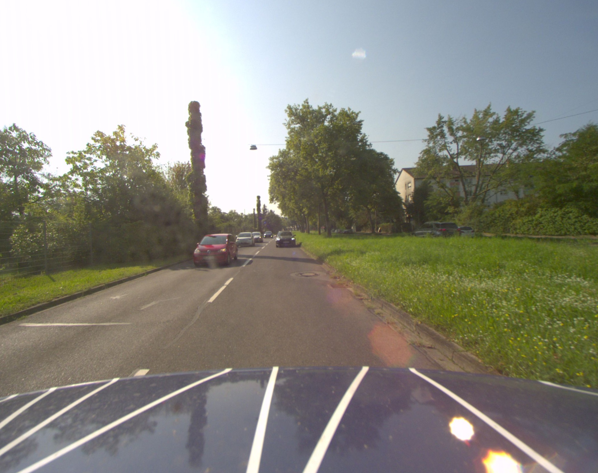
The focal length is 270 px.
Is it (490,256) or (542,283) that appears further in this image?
(490,256)

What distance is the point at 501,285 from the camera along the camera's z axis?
6236 millimetres

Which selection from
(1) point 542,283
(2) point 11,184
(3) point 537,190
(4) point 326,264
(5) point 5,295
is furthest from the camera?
(3) point 537,190

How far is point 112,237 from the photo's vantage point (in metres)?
13.0

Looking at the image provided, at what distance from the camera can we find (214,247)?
12174 millimetres

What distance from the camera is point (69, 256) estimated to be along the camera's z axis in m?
12.3

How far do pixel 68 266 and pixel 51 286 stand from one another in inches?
262

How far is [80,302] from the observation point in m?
6.34

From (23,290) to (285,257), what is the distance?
38.7 feet

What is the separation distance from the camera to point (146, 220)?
589 inches

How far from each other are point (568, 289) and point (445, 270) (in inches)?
78.3

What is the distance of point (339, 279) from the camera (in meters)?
8.78

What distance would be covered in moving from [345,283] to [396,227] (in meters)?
58.2

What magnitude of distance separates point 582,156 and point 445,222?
74.3 feet

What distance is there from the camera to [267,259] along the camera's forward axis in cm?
1480

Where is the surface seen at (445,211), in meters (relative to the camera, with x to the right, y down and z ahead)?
(25.30, -4.48, 49.22)

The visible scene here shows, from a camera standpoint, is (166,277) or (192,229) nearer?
(166,277)

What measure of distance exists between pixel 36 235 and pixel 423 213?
64.4m

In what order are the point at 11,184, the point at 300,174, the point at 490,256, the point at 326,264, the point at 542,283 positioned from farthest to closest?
the point at 300,174 > the point at 11,184 > the point at 326,264 > the point at 490,256 > the point at 542,283

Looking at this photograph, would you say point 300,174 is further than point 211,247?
Yes

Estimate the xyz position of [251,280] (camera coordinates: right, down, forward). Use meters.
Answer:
(-1.66, 1.50, 8.90)

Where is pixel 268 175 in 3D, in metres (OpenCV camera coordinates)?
(-3.43, -6.66, 28.58)

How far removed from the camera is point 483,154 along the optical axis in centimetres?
3707
